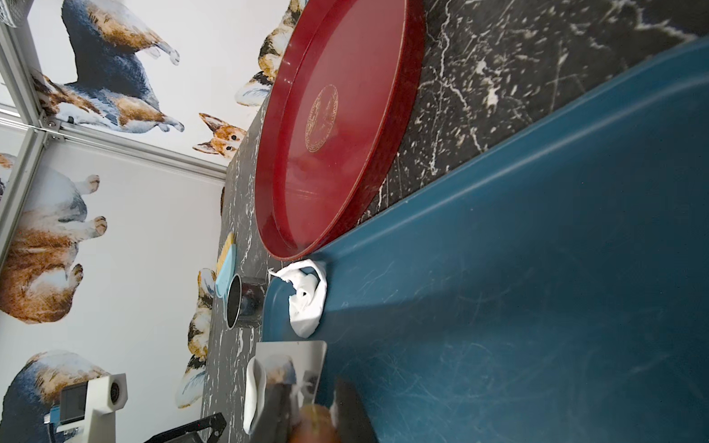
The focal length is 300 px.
How far is the point at <155, 246> from me, looking through this camera (millimeters)?
Answer: 695 millimeters
What is the depth value of the point at <589, 339> (millimeters)?
Answer: 122 millimeters
Which is the closer of the two, the point at <221, 350> or the point at <125, 254>?
Answer: the point at <221, 350>
At what distance from the camera does the point at <286, 405> appear (millimeters)?
Answer: 78 millimeters
Say whether the point at <609, 198> sits closer to the lens than the point at <463, 399> does.
Answer: yes
